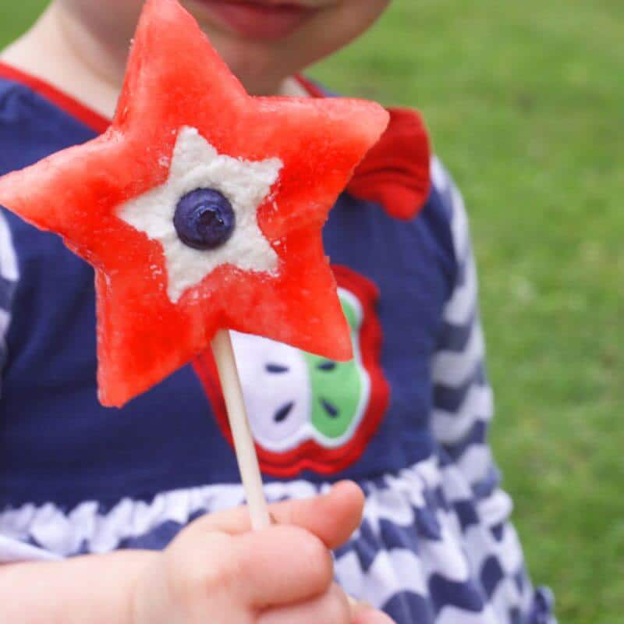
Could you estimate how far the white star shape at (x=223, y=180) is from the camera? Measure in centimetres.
40.2
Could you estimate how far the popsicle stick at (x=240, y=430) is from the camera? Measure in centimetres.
40.7
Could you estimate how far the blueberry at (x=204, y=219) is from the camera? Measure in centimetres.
39.9
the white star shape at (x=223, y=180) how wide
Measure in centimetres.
3.9
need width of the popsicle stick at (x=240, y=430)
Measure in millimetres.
5
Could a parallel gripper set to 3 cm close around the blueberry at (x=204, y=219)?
Yes
